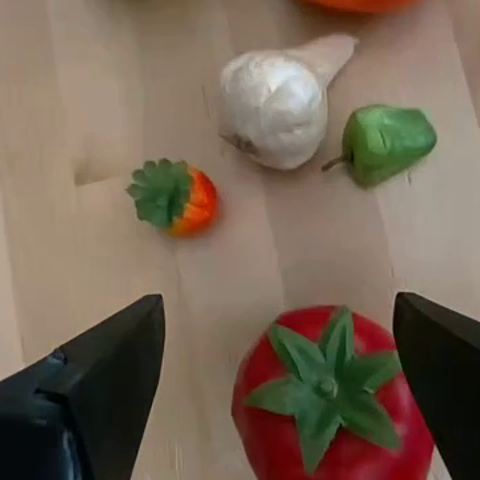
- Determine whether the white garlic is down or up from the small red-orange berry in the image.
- Up
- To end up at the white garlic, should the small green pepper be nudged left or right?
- Left
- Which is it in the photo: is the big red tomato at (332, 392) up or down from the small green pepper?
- Down
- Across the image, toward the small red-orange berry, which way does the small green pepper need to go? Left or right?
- Left
